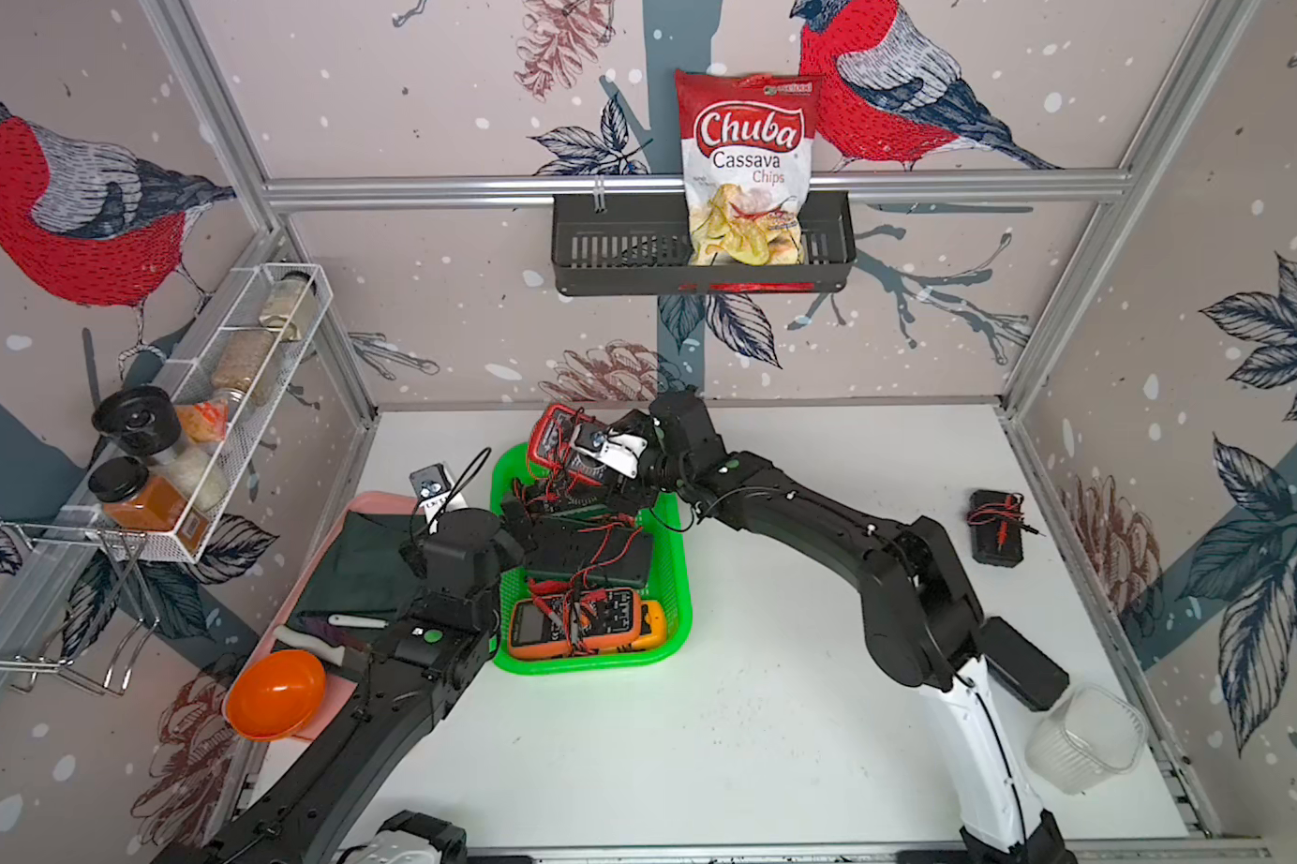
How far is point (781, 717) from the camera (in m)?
0.877
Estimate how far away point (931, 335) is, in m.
1.199
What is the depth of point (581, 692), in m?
0.895
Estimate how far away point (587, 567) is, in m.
0.907
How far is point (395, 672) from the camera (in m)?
0.558
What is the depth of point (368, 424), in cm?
126.6
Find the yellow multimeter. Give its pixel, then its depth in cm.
(652, 635), 89.3 cm
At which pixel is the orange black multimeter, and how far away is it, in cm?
(583, 620), 86.5 cm
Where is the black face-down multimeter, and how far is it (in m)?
(598, 548), 0.918 m
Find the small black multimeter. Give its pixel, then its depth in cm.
(995, 516), 101.8 cm
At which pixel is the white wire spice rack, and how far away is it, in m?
(262, 317), 0.852 m
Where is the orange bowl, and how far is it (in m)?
(272, 695), 0.858 m
